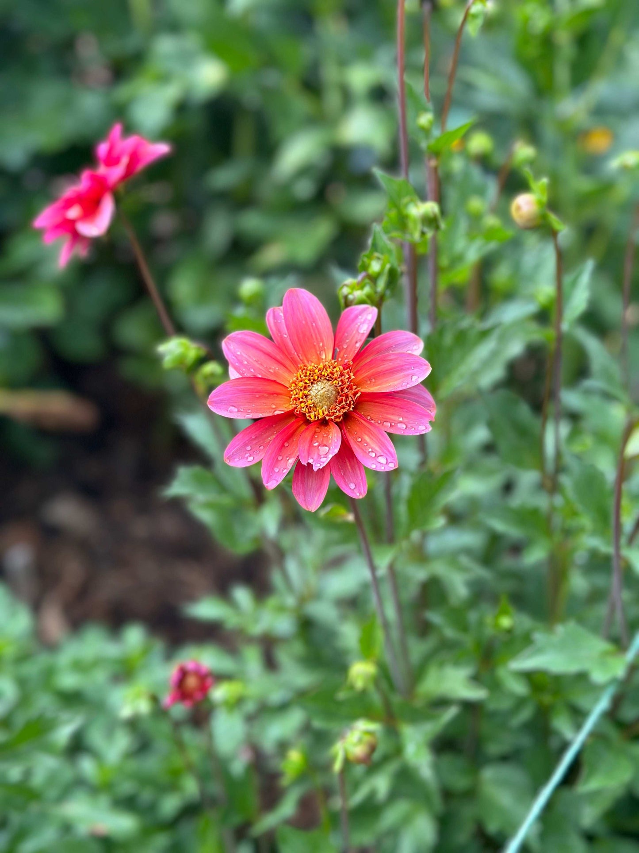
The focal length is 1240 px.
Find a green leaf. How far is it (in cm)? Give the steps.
Position in the image: (572, 655)
Endpoints: (511, 660), (625, 659)
Apparent span = √((625 − 511)² + (660 − 659)²) = 114 px
Actual span ≈ 5.1 cm
Depth = focal length × actual span / apparent span = 1240 × 5.1 / 114 = 55.5 cm
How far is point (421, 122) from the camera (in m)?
0.513
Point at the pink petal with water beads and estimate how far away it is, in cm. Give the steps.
Position in the image: (250, 398)
Endpoints: (208, 399), (290, 397)
Apparent span = √((290 − 208)² + (399 − 397)²) = 82 px
Actual span ≈ 3.0 cm
Depth = focal length × actual span / apparent span = 1240 × 3.0 / 82 = 45.4 cm
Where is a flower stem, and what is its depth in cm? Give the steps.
Position in the image: (379, 601)
Endpoints: (352, 497), (403, 693)
Apparent span = √((403 − 352)² + (693 − 497)²) = 203 px
Actual span ≈ 8.8 cm
Depth = focal length × actual span / apparent span = 1240 × 8.8 / 203 = 53.8 cm
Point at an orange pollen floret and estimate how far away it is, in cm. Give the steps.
Position in the image: (324, 391)
Endpoints: (290, 399), (354, 383)
Apparent span = √((354 − 290)² + (399 − 383)²) = 66 px
Actual span ≈ 2.4 cm
Depth = focal length × actual span / apparent span = 1240 × 2.4 / 66 = 45.1 cm
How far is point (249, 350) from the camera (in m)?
0.462
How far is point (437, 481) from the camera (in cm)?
55.1
